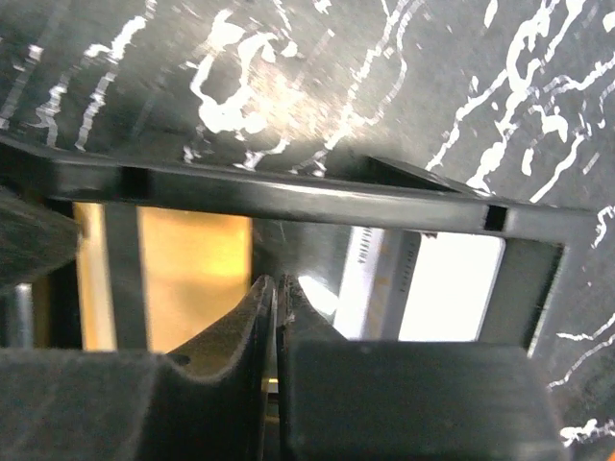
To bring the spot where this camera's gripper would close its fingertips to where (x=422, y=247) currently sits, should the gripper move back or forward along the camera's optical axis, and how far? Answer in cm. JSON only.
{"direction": "back", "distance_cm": 1.9}

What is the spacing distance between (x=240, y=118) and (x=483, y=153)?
11.1 cm

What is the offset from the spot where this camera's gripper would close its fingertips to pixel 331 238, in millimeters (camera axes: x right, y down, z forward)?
(22, -16, 33)

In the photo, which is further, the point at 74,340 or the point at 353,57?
the point at 353,57

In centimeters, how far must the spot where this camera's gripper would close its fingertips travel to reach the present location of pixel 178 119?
7.3

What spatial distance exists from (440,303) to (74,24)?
157 millimetres

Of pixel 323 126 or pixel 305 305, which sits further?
pixel 323 126

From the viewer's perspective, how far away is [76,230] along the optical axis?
0.111m

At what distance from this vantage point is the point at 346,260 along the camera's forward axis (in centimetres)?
18.4

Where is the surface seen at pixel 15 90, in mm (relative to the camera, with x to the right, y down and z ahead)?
(-103, -49, 143)

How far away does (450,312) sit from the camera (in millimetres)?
140

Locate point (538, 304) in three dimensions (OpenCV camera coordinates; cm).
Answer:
(6.8, 2.2, 12.3)

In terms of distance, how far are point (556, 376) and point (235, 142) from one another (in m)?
0.230

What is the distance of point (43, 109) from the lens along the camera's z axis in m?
0.147

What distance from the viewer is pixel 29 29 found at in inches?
5.45

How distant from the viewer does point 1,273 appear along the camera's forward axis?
0.094 metres

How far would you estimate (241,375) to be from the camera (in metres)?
0.064

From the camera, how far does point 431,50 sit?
172 millimetres

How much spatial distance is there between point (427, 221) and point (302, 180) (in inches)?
1.28

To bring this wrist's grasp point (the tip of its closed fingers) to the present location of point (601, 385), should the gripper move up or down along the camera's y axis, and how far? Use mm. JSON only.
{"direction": "down", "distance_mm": 77}

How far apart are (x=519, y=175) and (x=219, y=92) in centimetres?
14.3

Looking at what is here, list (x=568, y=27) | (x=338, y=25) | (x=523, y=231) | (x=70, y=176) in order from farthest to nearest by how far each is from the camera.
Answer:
(x=568, y=27) > (x=338, y=25) > (x=523, y=231) > (x=70, y=176)

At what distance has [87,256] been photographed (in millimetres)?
120

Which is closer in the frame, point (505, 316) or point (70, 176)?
point (70, 176)

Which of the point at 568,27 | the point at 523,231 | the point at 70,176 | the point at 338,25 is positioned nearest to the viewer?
the point at 70,176

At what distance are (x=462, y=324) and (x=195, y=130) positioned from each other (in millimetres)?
121

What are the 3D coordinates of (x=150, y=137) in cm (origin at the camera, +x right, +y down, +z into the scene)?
(-6.0, -3.5, 15.8)
